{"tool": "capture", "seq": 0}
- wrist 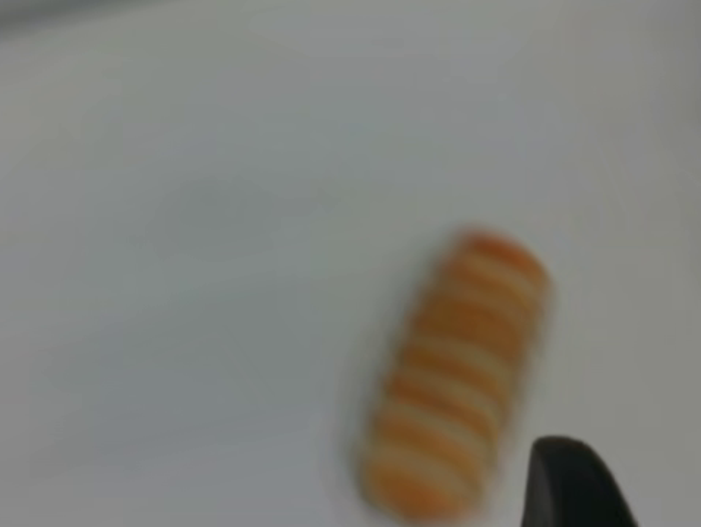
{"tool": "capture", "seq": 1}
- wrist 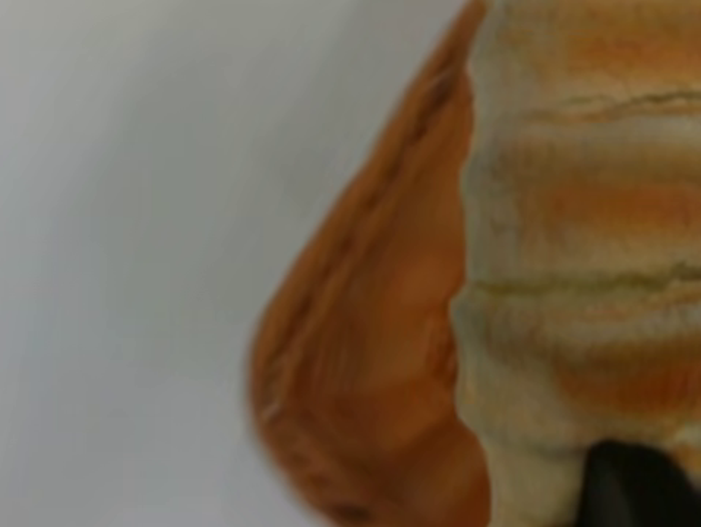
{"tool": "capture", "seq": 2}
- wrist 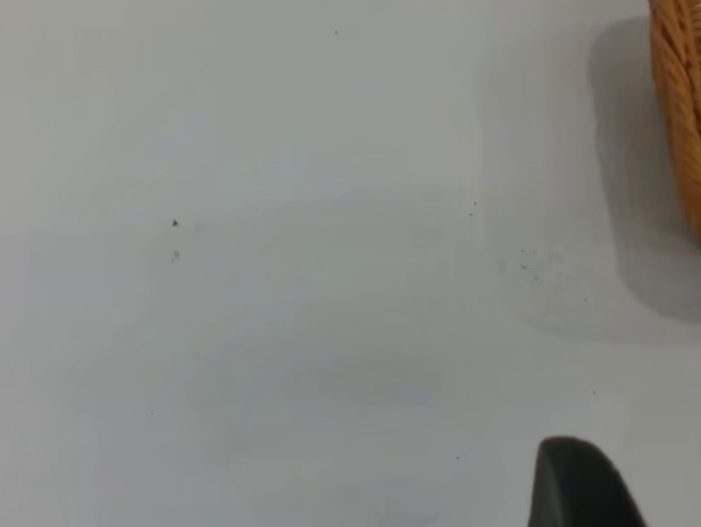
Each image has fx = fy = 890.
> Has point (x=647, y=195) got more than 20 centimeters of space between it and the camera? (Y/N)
Y
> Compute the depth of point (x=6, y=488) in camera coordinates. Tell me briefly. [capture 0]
Approximately 42.7 centimeters.
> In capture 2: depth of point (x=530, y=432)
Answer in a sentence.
It's roughly 43.7 centimeters from the lens.
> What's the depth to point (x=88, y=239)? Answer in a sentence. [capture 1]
The camera is 35.8 centimeters from point (x=88, y=239).
